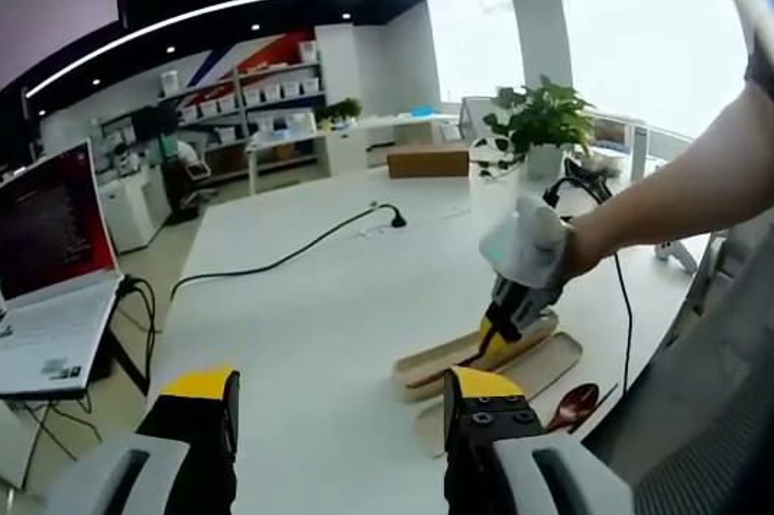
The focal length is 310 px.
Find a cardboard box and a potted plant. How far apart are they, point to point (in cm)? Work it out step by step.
Cardboard box: pixel (418, 159), depth ≈ 107.4 cm
Potted plant: pixel (544, 123), depth ≈ 85.7 cm
Difference in the image plane ≈ 43.5 cm
Depth difference = 107.4 − 85.7 = 21.7 cm
Straight-line distance = √(difference in the image plane² + depth difference²) = √(43.5² + 21.7²) = 48.6 cm
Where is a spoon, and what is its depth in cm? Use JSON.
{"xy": [580, 401], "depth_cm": 23.4}
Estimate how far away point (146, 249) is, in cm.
301.2
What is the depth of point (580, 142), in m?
0.844
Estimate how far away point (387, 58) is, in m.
5.232
